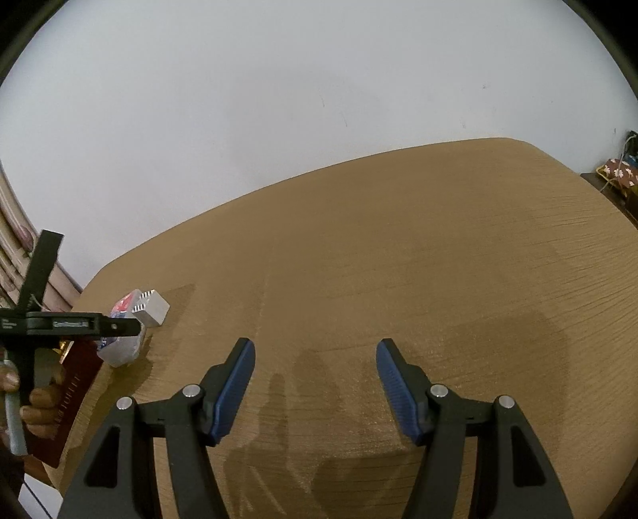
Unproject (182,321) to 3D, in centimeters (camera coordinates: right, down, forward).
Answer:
(-16.6, 5.7, 26.8)

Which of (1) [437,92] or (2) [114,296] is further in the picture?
(2) [114,296]

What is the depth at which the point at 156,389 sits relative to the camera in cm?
20.6

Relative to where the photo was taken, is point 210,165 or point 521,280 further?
point 210,165

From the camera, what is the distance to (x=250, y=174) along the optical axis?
0.454 metres

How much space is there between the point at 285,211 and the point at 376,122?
8.83 inches

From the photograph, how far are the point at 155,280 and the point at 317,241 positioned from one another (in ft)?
1.050

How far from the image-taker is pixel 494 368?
0.121m

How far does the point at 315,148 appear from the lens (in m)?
0.407

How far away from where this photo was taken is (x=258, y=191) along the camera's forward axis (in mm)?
464

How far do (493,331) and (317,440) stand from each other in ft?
0.457

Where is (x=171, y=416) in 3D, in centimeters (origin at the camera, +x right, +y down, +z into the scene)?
(-4.8, 4.6, 6.0)

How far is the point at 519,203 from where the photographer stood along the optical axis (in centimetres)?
19.9

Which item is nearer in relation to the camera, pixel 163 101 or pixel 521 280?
pixel 521 280

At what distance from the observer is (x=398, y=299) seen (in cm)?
18.7

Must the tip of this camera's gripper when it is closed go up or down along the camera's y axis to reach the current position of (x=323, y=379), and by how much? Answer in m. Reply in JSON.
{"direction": "down", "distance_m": 0.037}

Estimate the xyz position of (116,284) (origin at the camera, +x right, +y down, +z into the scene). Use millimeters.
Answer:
(-505, 25, 470)

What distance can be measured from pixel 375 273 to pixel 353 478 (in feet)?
0.537

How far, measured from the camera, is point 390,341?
111 millimetres

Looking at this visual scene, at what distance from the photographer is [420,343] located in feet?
0.511

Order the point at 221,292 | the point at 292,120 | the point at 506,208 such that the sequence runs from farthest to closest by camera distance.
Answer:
the point at 292,120
the point at 221,292
the point at 506,208

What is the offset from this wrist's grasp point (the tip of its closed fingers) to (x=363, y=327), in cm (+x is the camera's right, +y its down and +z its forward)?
(3.4, 0.3, 5.3)

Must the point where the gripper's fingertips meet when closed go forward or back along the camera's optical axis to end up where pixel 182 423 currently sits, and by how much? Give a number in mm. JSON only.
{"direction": "back", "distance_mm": 71}

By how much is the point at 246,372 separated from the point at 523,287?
0.204 m

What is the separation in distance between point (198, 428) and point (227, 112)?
1.566 feet

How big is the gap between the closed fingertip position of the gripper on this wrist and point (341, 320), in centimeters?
6.7

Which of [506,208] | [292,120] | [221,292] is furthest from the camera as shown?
[292,120]
